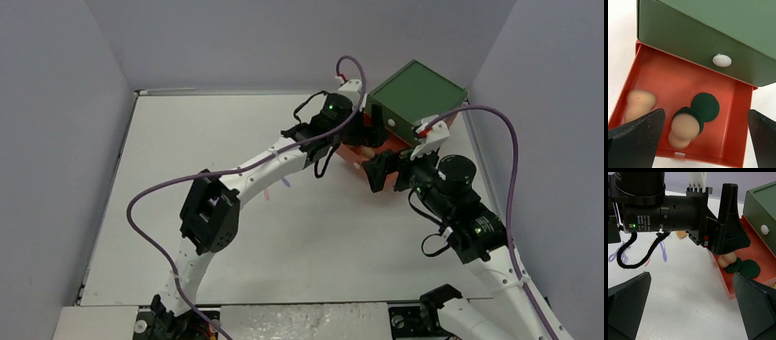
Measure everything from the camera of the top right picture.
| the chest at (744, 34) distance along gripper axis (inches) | 2.2 |
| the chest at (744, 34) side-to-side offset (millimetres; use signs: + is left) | -37 |
